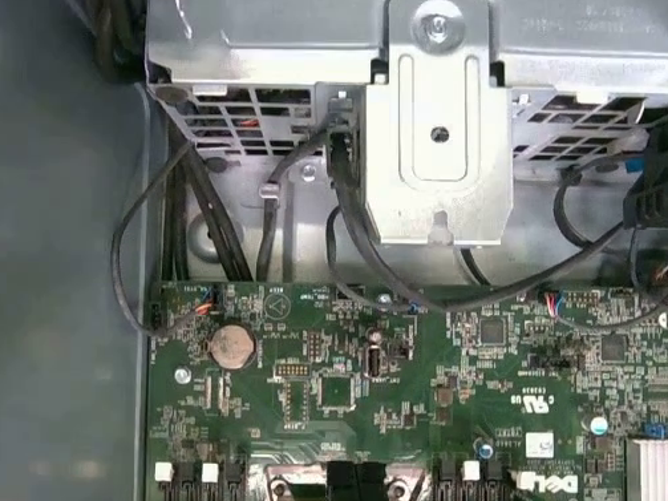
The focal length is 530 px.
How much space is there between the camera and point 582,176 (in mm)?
276

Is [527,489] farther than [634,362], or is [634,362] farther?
[634,362]

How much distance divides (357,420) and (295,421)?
0.096ft

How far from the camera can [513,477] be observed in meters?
0.23

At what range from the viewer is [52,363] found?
0.15 m

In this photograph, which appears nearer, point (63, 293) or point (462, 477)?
point (63, 293)

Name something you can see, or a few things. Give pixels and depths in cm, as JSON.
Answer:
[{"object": "metal drive cage", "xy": [440, 126], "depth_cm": 17.5}]

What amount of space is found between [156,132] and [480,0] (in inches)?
6.09

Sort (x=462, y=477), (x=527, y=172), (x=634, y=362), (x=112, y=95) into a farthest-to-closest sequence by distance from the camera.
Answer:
(x=527, y=172), (x=634, y=362), (x=462, y=477), (x=112, y=95)

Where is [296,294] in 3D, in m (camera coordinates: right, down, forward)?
(-0.018, 0.021, 0.249)

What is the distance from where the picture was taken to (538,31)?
0.591 feet

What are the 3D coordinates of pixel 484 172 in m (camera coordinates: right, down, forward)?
(0.049, -0.025, 0.173)

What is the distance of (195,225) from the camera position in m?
0.27

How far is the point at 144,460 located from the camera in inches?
9.43

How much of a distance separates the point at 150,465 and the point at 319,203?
5.87 inches

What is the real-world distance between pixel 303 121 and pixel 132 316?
105mm

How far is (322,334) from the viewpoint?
24.7 cm

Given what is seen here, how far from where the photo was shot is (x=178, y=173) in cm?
26.5
